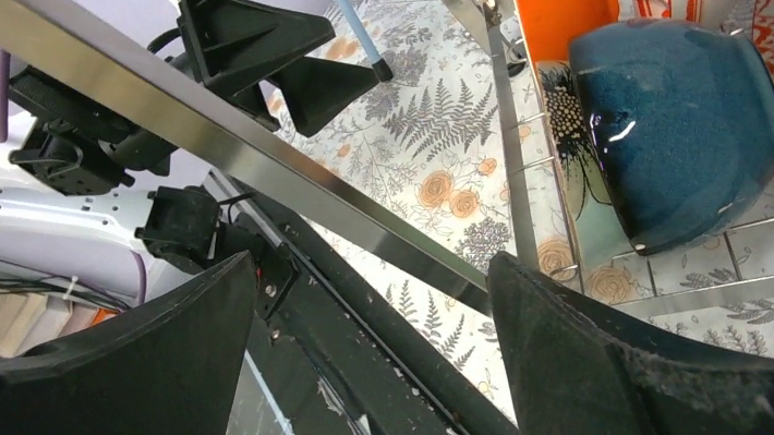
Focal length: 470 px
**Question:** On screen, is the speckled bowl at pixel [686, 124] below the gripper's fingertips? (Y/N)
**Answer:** N

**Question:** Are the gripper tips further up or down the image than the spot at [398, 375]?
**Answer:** Up

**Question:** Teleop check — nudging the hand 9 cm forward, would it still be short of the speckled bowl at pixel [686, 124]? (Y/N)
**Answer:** N

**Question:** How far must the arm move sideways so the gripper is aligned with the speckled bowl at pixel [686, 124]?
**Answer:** Right: 12.8 cm

